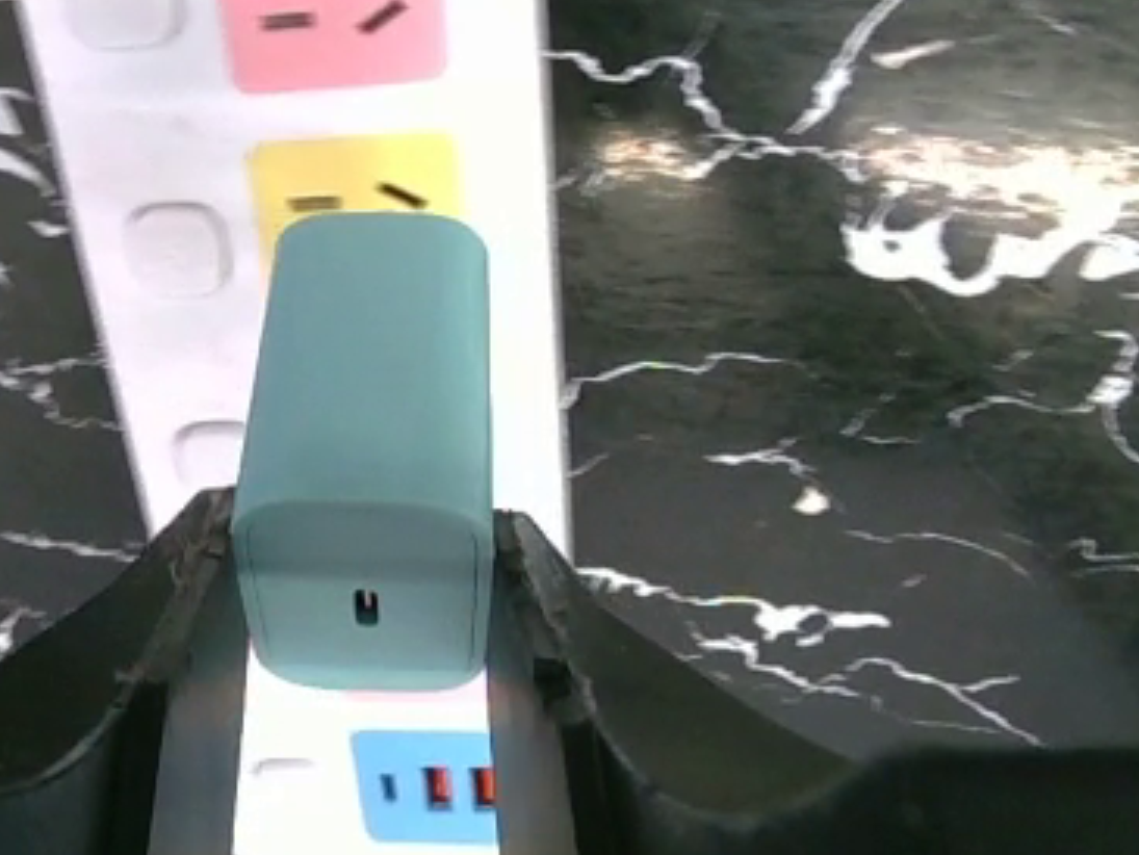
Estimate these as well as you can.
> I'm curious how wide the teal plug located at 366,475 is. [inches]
1.0 inches
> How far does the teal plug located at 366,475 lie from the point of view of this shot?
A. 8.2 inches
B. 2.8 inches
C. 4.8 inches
C
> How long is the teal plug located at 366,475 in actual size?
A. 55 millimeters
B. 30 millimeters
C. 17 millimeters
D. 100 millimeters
A
